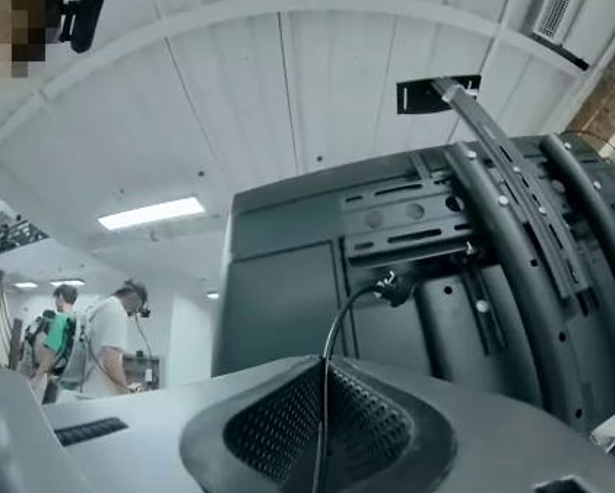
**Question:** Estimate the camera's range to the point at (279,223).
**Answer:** About 20 inches from the camera.

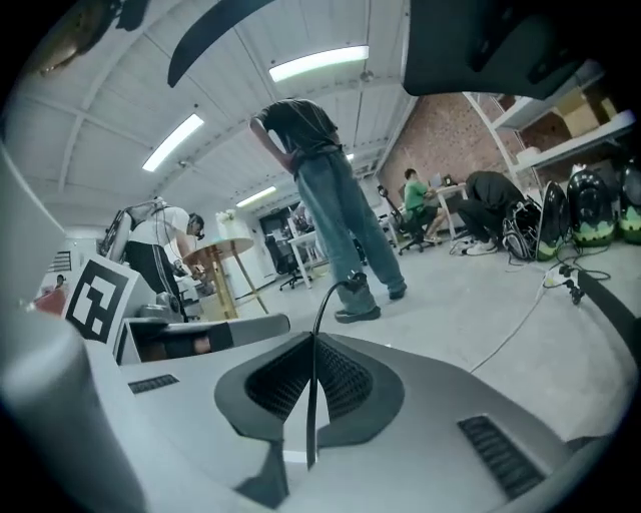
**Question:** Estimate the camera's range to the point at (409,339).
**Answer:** About 20 inches from the camera.

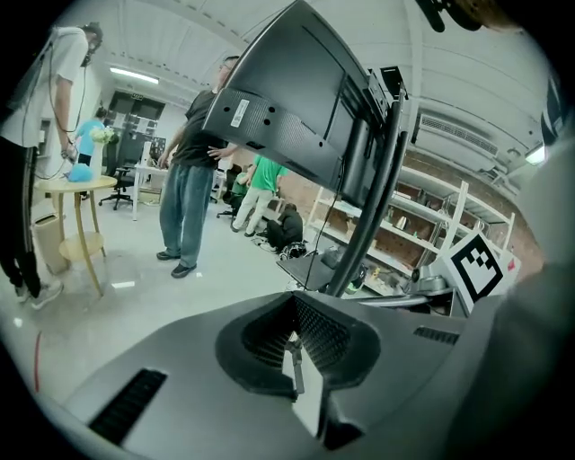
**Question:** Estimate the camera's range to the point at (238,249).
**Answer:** About 71 inches from the camera.

